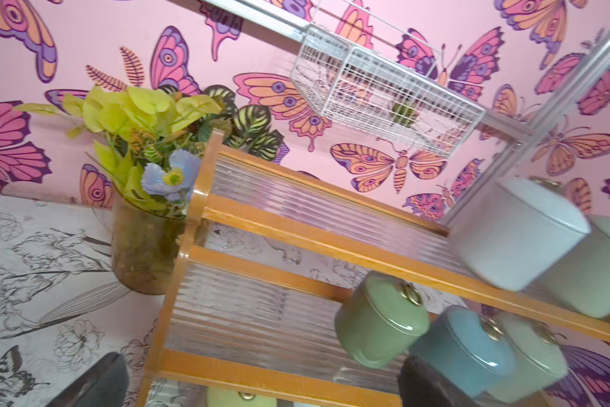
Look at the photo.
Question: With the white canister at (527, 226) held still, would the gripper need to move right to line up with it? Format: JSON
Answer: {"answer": true}

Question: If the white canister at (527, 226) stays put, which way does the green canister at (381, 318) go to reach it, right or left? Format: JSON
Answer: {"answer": "right"}

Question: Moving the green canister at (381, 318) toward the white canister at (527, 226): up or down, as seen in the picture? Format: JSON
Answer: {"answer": "up"}

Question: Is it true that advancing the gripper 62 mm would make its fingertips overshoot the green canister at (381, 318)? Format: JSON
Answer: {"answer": false}

